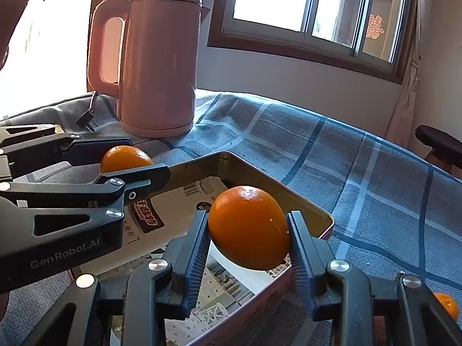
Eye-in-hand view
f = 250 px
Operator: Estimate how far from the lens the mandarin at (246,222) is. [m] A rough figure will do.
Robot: Roughly 0.10 m.
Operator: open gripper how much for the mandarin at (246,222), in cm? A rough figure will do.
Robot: Something like 3 cm.
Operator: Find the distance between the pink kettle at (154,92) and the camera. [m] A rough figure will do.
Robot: 0.36 m from the camera.
